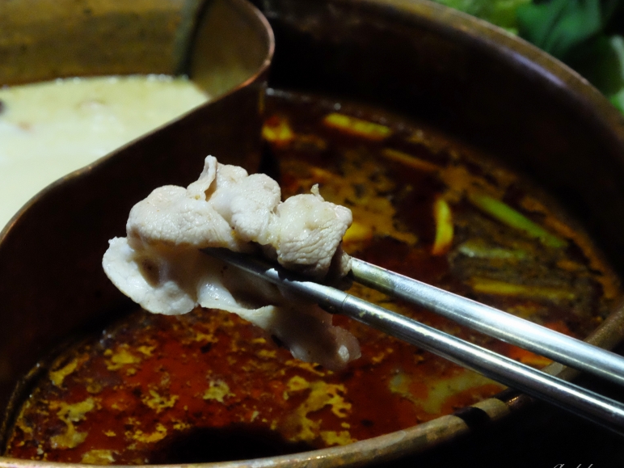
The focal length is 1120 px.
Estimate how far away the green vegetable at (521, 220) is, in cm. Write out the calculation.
Edges: (471, 193), (561, 247)
True span ~ 4.3 cm
Span in the image = sqrt((561 - 471)**2 + (247 - 193)**2) = 105 px
Depth = focal length * true span / span in the image = 1120 * 4.3 / 105 = 45.9 cm
